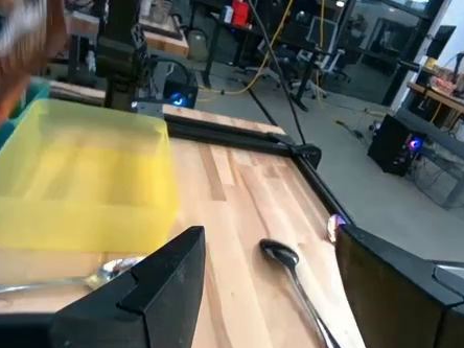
Prompt: Straight-line distance, gripper fingertips to the yellow bin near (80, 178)? Measure in inches. Round it.
Response: 17 inches

